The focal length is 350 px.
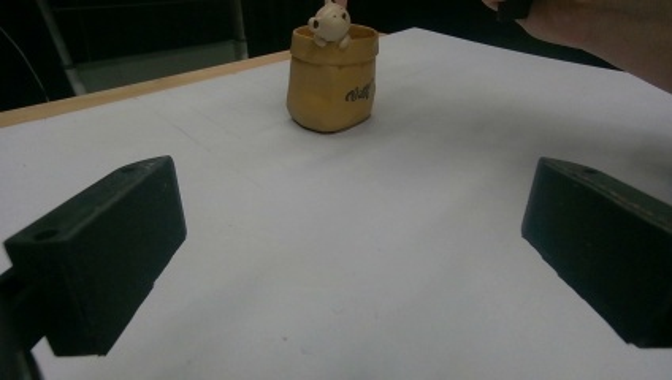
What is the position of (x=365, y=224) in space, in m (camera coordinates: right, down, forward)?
(0.018, 0.021, 0.214)

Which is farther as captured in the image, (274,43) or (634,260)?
(274,43)

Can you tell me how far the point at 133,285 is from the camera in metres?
0.068

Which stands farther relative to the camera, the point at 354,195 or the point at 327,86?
the point at 327,86

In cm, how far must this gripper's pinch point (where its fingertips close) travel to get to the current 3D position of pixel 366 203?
12.5

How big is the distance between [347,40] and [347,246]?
0.541 ft

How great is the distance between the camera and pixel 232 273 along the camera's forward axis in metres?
0.180

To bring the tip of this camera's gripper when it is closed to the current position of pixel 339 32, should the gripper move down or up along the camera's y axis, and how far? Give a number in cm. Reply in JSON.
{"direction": "up", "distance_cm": 11.4}

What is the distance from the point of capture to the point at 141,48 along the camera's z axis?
5.021ft

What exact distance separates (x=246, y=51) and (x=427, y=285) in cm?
184.3

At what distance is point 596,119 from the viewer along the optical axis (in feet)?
1.166

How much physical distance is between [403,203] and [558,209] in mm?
152

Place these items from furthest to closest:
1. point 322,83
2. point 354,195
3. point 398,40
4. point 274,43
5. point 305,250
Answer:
point 274,43 → point 398,40 → point 322,83 → point 354,195 → point 305,250

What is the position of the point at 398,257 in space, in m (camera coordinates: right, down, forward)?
(0.034, 0.037, 0.193)

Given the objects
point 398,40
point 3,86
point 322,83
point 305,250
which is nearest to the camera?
point 305,250

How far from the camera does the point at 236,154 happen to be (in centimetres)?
27.6

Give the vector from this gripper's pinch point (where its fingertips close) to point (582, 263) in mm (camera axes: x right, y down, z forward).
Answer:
(49, 21, -33)

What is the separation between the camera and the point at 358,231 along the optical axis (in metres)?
0.208

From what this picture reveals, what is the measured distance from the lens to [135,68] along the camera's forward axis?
1539 millimetres

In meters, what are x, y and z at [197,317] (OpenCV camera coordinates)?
(-0.065, 0.059, 0.159)

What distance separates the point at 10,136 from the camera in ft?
0.939

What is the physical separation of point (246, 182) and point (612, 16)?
27.3cm

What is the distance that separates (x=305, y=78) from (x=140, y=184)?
9.31 inches

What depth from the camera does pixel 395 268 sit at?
18.6 cm

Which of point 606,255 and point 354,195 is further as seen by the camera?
point 354,195

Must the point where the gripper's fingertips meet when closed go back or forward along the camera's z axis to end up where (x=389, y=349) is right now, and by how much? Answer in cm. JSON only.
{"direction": "forward", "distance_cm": 4.2}

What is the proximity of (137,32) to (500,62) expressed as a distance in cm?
157.1
